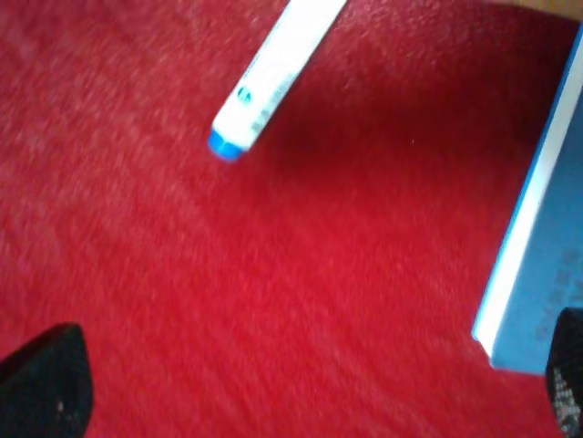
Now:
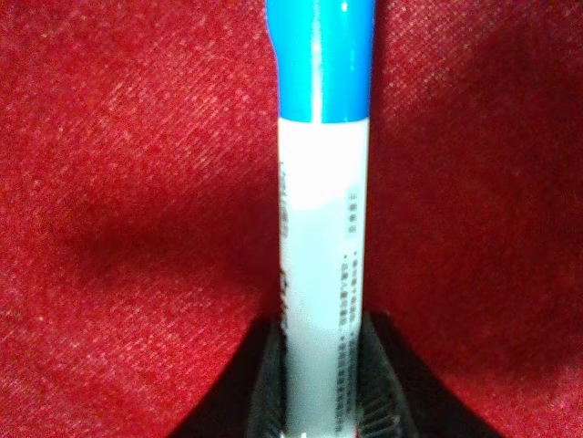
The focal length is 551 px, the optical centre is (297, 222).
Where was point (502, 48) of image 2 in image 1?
out of view
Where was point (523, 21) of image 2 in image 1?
out of view
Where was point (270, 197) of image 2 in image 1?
out of view
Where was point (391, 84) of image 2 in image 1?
out of view
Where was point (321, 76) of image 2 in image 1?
out of view
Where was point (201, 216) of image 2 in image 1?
out of view
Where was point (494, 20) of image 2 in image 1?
out of view
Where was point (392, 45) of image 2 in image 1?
out of view
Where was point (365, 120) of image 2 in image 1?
out of view
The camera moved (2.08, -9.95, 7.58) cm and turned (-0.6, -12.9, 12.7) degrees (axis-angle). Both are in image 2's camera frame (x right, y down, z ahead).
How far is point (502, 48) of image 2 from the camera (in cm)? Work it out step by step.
In image 1: out of view, so can't triangulate
Depth by eye ~ 9.5 cm
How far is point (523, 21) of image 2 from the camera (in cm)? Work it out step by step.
In image 1: out of view, so can't triangulate
Depth by eye ~ 9.3 cm
